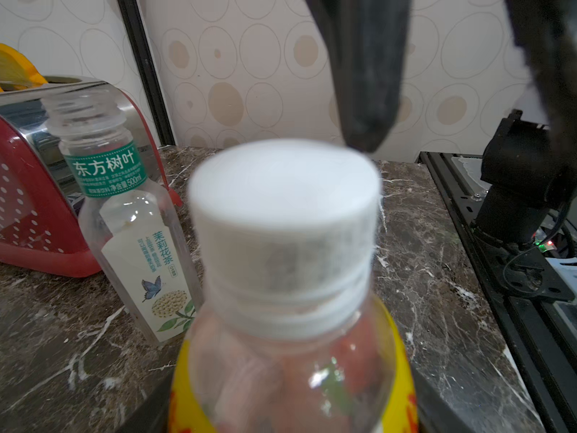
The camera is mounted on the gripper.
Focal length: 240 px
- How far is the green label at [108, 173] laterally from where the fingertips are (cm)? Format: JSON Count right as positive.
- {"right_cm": -11.8}
